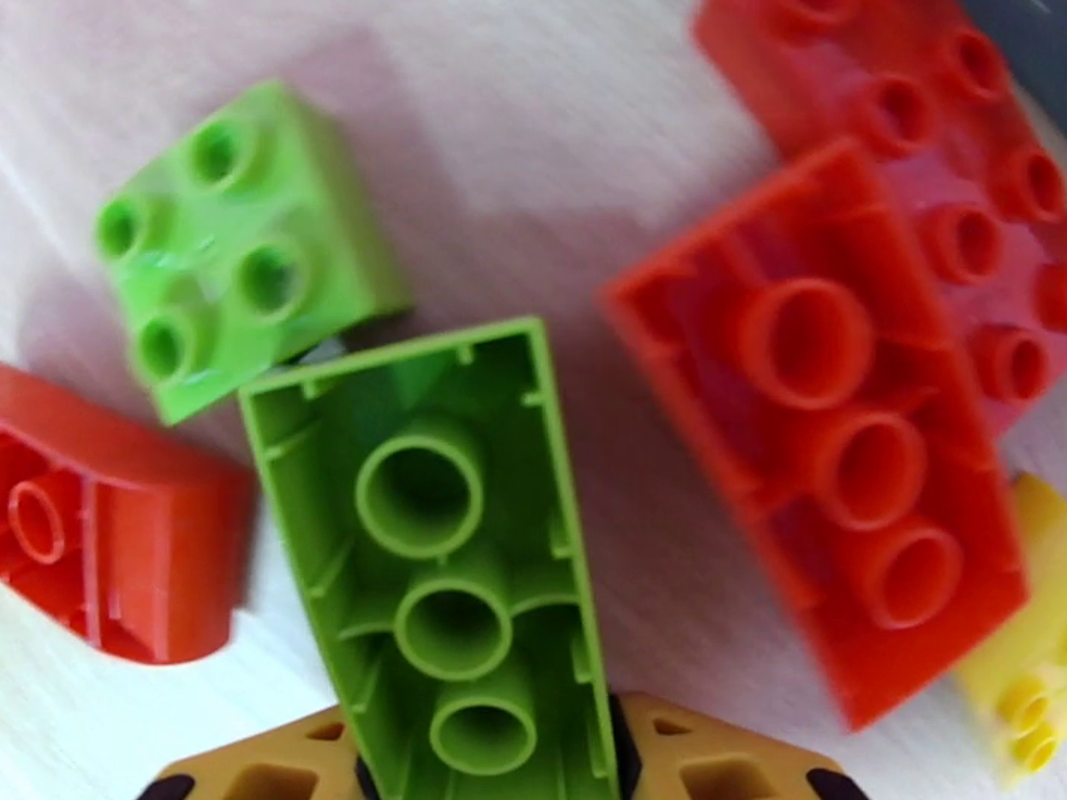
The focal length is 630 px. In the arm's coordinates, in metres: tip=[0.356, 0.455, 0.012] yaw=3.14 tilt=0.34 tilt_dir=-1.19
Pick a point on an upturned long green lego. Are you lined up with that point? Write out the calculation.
Upturned long green lego: pixel (447, 554)
Where the gripper would land: (503, 726)
Gap right in the image ≈ -0.004 m
Gap up in the image ≈ 0.036 m
Image right, in the arm's axes = (cos(yaw), sin(yaw)) = (cos(3.14), sin(3.14)) = (-1.000, 0.002)
Image up, in the arm's axes = (-sin(yaw), cos(yaw)) = (-0.002, -1.000)
Move = gap right × image right + gap up × image up = -0.004 × (-1.000, 0.002) + 0.036 × (-0.002, -1.000) = (0.004, -0.036) m
Target = tip + move = (0.356, 0.455) + (0.004, -0.036) = (0.360, 0.419) m
Distance to move = √(0.004² + (-0.036)²) = 0.036 m
Lined up (within 0.02 m)? 0.036 ≥ 0.02, so no
